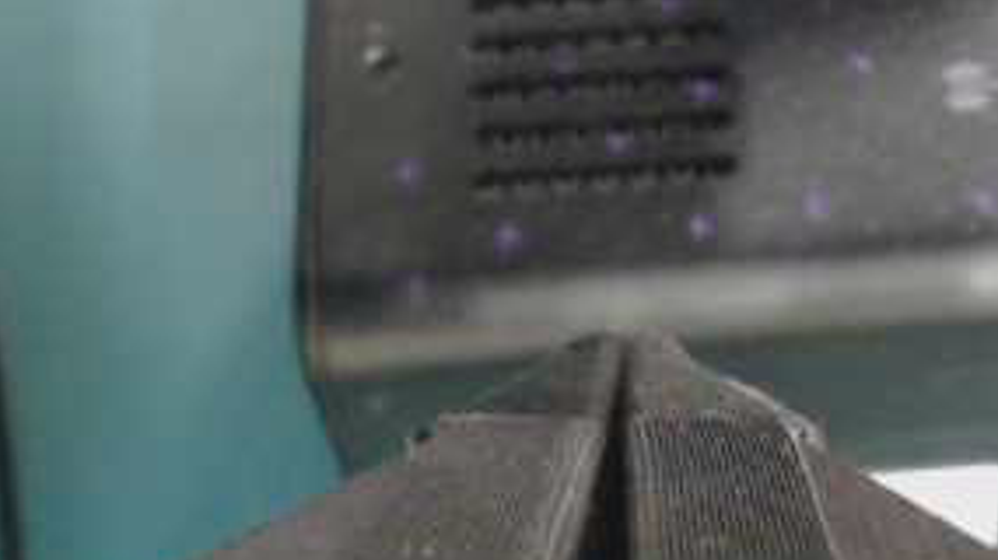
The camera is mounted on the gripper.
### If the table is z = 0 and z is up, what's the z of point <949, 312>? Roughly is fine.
Approx. 7 inches

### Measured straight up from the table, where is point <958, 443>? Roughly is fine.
Approx. 6 inches

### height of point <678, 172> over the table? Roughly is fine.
Approx. 8 inches

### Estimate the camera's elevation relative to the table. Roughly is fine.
Approx. 16 inches

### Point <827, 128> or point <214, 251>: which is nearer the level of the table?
Point <214, 251>

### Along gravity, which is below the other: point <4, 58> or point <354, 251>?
Point <4, 58>

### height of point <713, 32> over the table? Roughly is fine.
Approx. 8 inches

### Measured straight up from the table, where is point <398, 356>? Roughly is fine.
Approx. 7 inches

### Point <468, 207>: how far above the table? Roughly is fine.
Approx. 8 inches

